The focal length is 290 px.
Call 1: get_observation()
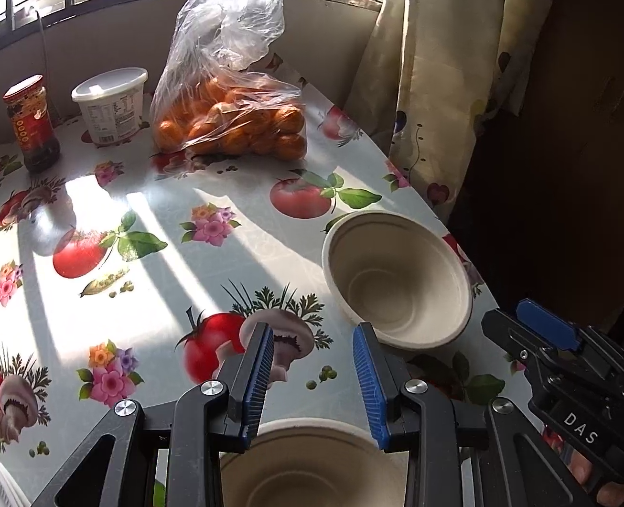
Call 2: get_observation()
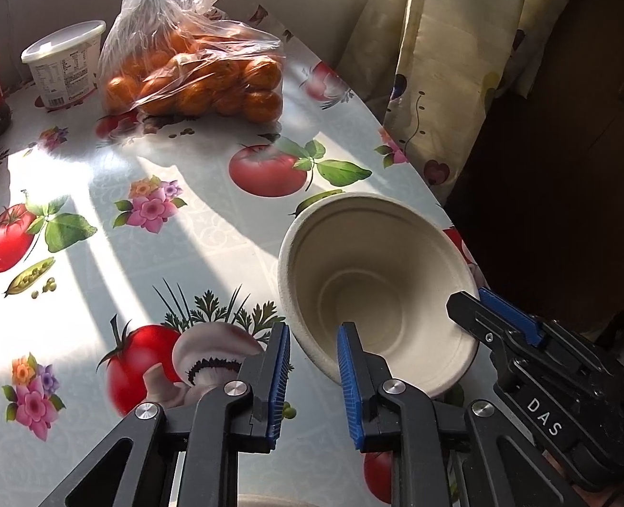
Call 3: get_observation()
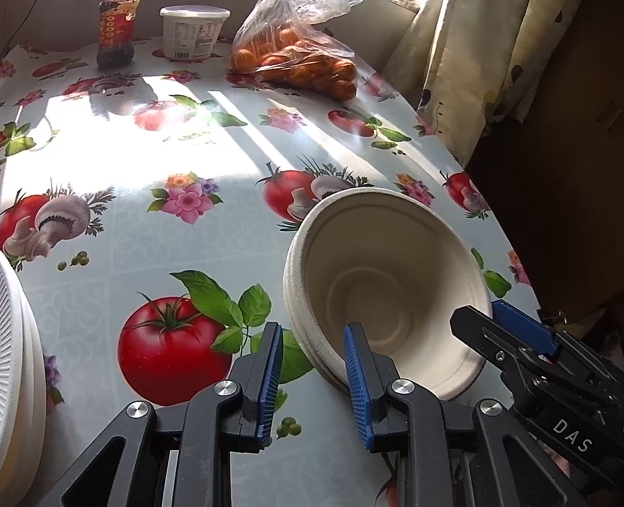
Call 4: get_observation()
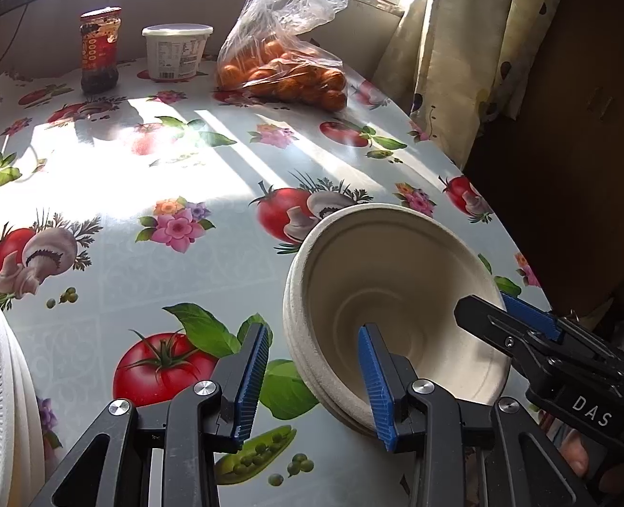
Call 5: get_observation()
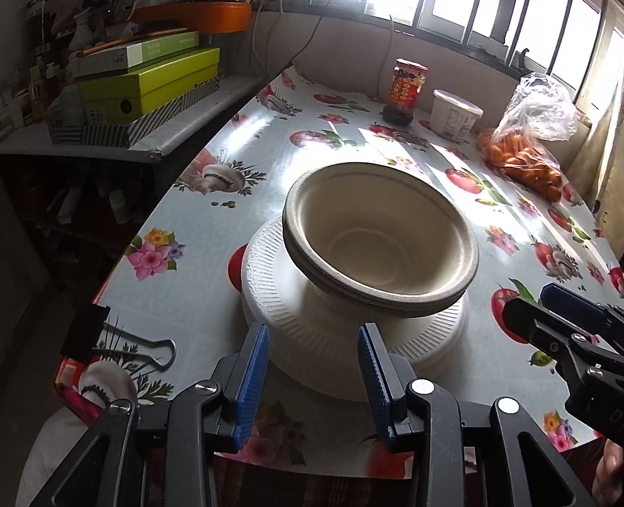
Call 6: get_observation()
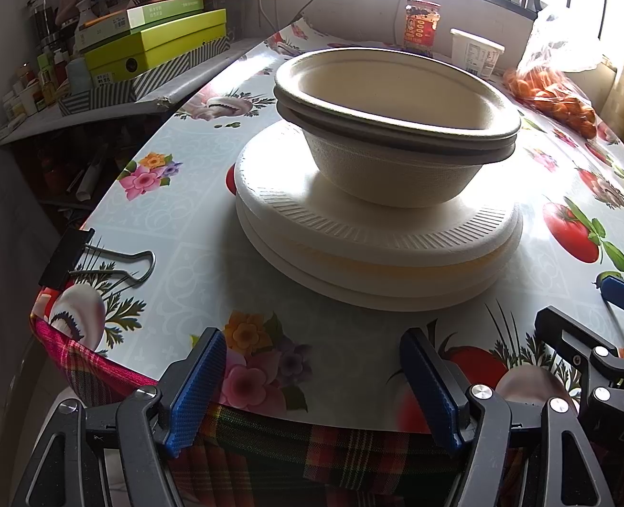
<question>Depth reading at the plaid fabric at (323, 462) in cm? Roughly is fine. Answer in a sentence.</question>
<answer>The distance from the camera to the plaid fabric at (323, 462) is 9 centimetres.</answer>
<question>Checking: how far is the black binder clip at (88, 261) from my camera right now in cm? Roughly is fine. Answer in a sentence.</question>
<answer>The range from the camera to the black binder clip at (88, 261) is 15 centimetres.</answer>
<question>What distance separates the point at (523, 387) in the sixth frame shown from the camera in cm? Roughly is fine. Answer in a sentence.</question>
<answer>From where the picture was taken, the point at (523, 387) in the sixth frame shown is about 10 centimetres away.</answer>
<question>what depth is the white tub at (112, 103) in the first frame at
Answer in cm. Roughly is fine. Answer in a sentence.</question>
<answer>The distance from the camera to the white tub at (112, 103) in the first frame is 28 centimetres.</answer>
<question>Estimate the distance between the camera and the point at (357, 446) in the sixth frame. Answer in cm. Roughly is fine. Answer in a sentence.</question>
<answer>Looking through the camera, the point at (357, 446) in the sixth frame is about 9 centimetres away.</answer>
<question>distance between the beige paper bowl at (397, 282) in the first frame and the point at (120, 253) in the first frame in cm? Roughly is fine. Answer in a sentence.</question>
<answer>The vector from the beige paper bowl at (397, 282) in the first frame to the point at (120, 253) in the first frame has a length of 26 centimetres.</answer>
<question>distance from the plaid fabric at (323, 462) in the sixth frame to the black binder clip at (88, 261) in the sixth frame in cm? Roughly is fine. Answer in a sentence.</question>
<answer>The plaid fabric at (323, 462) in the sixth frame and the black binder clip at (88, 261) in the sixth frame sit about 17 centimetres from each other.</answer>
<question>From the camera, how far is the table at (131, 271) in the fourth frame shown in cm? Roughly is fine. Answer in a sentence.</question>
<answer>The camera sees the table at (131, 271) in the fourth frame shown at a depth of 17 centimetres.</answer>
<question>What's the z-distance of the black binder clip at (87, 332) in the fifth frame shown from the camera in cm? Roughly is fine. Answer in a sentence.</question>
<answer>The z-distance from the camera to the black binder clip at (87, 332) in the fifth frame shown is 17 centimetres.</answer>
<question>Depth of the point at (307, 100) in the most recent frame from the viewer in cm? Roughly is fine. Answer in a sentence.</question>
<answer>Measured from the camera, the point at (307, 100) in the most recent frame is 10 centimetres away.</answer>
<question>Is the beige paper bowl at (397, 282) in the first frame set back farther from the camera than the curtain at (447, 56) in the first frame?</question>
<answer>no</answer>
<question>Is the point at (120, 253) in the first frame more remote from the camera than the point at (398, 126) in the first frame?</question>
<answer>no</answer>
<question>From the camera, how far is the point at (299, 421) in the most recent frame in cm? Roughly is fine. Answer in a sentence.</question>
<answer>The point at (299, 421) in the most recent frame has a depth from the camera of 10 centimetres.</answer>
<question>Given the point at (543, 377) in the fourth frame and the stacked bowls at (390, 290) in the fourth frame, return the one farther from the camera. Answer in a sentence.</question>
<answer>Comparing the point at (543, 377) in the fourth frame with the stacked bowls at (390, 290) in the fourth frame, the object at greater depth is the stacked bowls at (390, 290) in the fourth frame.</answer>
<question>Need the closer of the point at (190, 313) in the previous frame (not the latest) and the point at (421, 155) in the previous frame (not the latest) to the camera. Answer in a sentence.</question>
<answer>Of the point at (421, 155) in the previous frame (not the latest) and the point at (190, 313) in the previous frame (not the latest), the one nearer the lens is the point at (190, 313) in the previous frame (not the latest).</answer>
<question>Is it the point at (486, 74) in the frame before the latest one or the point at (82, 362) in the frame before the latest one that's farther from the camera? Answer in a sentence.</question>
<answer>Of the point at (486, 74) in the frame before the latest one and the point at (82, 362) in the frame before the latest one, the camera is farther from the point at (486, 74) in the frame before the latest one.</answer>
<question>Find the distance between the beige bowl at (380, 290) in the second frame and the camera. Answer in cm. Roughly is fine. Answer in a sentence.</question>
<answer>From where the picture was taken, the beige bowl at (380, 290) in the second frame is about 20 centimetres away.</answer>
